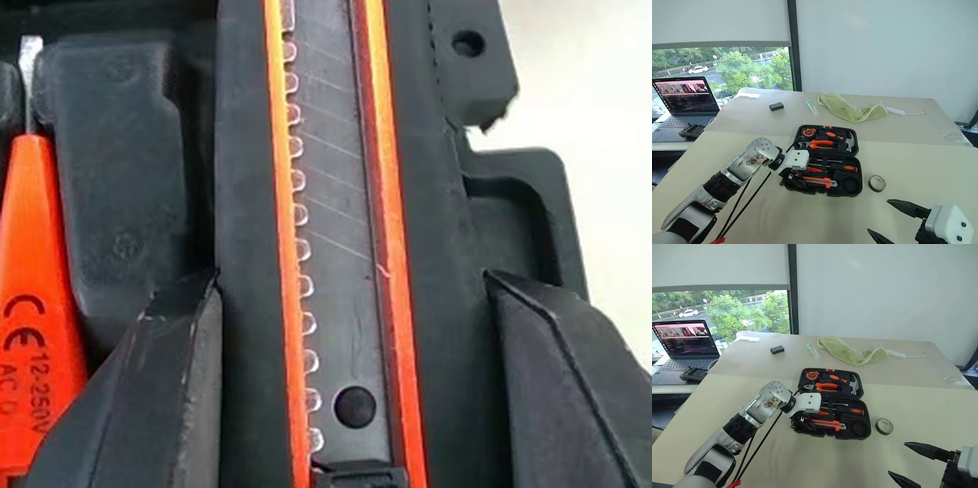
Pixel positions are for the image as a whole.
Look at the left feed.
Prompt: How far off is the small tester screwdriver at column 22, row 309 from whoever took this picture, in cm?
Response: 10.0 cm.

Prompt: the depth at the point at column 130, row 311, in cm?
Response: I'd estimate 10.1 cm.

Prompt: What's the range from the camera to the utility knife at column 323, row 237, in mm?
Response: It's about 96 mm away.

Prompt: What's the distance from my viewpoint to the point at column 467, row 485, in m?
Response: About 0.084 m.

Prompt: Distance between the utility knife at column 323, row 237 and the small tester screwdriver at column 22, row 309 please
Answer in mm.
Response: Approximately 43 mm.

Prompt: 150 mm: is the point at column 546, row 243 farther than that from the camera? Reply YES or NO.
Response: NO

